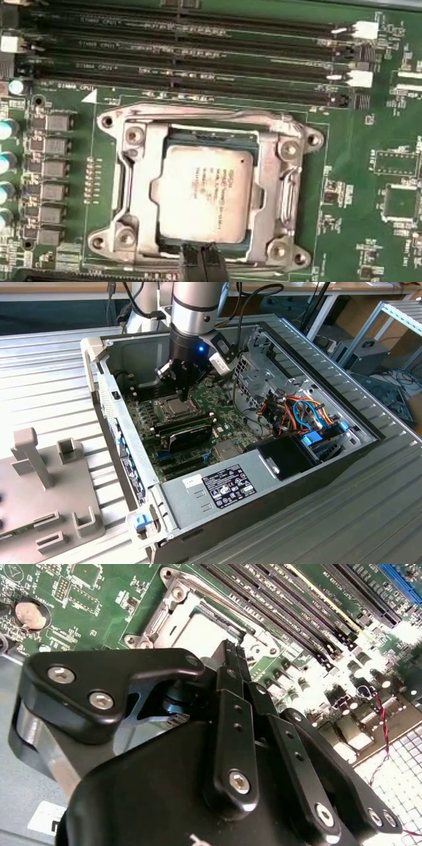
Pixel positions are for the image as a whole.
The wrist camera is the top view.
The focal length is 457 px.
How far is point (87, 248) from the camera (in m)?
0.213
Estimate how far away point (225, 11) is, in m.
0.208
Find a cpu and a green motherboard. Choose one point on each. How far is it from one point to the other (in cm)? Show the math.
Cpu: pixel (204, 191), depth ≈ 20.4 cm
Green motherboard: pixel (386, 163), depth ≈ 21.3 cm
Difference in the image plane ≈ 8.7 cm
Depth difference = 21.3 − 20.4 = 0.9 cm
Total distance = √(difference in the image plane² + depth difference²) = √(8.7² + 0.9²) = 8.7 cm
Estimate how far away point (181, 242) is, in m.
0.208
